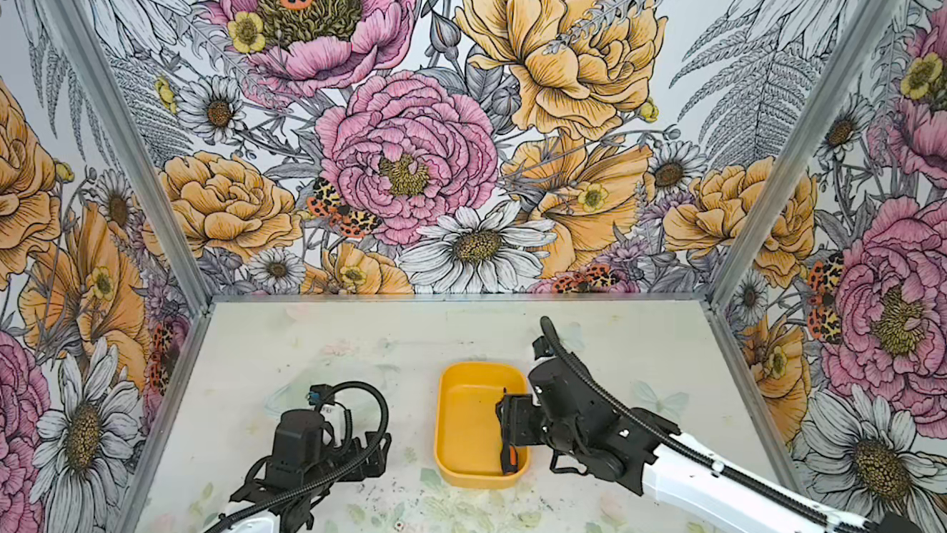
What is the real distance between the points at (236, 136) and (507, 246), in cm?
57.5
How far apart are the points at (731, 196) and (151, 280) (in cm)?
116.4
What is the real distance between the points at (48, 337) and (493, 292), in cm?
86.1
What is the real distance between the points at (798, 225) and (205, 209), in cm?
114.7
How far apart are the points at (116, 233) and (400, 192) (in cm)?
51.5
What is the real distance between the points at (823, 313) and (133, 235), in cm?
124.9
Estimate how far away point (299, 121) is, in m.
0.962
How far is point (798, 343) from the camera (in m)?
1.011
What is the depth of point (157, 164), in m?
1.016
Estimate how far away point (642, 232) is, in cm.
115.4
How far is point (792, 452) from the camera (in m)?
1.034
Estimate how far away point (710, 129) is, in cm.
98.0
